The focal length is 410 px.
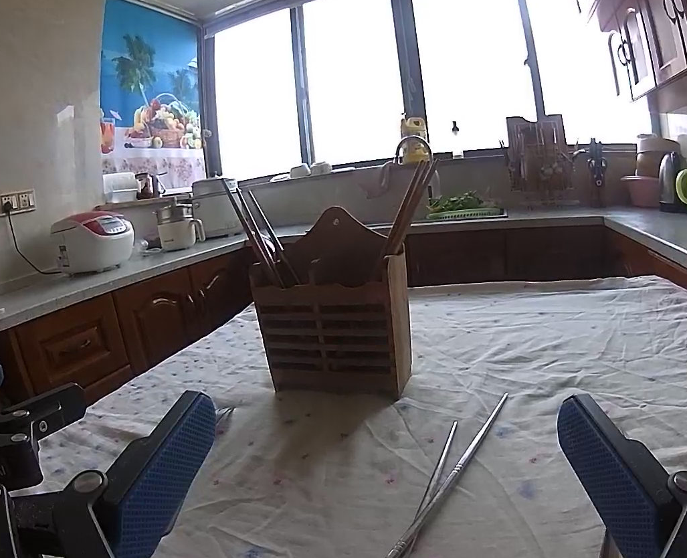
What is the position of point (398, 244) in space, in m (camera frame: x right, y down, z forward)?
(0.054, -0.034, 0.406)

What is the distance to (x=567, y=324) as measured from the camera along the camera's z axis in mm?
489

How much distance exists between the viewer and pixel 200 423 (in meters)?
0.095

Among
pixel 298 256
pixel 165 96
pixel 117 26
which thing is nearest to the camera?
pixel 298 256

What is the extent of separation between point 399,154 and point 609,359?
162.0 centimetres

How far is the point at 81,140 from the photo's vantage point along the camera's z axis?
1.488 meters

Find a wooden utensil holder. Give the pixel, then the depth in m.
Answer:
[336,324], 0.390 m

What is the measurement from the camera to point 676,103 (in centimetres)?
119.8

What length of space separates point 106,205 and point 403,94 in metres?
1.599

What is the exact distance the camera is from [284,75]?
7.498 feet

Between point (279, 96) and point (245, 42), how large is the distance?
501 mm

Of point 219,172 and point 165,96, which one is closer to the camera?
point 165,96

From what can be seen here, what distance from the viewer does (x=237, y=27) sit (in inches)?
91.11

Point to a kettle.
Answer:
[670,180]

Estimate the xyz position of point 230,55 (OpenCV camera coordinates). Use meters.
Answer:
(-0.783, -1.471, 2.381)

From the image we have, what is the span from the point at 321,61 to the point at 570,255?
5.854ft

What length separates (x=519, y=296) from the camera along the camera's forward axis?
0.639 m

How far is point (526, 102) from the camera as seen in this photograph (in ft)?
5.988

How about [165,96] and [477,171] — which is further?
[165,96]
